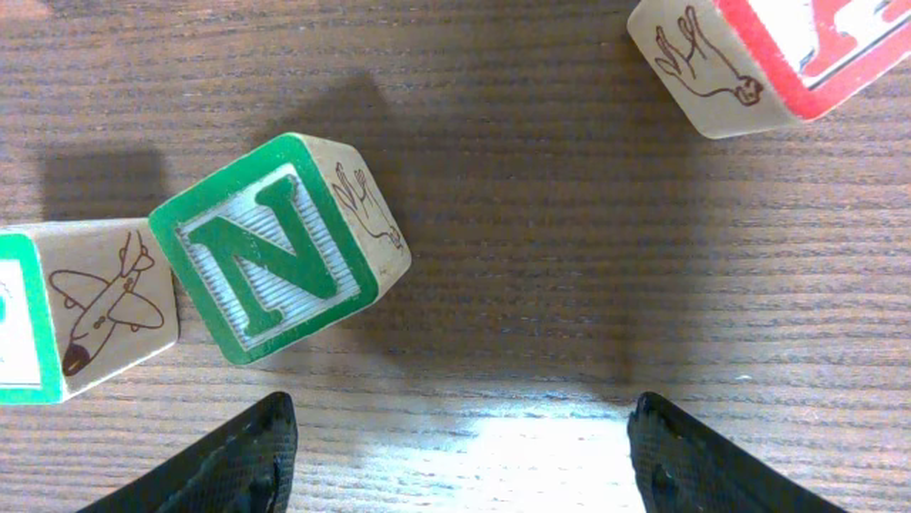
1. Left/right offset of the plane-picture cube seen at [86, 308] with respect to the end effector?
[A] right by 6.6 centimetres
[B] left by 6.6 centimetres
B
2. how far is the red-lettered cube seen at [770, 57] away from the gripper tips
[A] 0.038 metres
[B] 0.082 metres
B
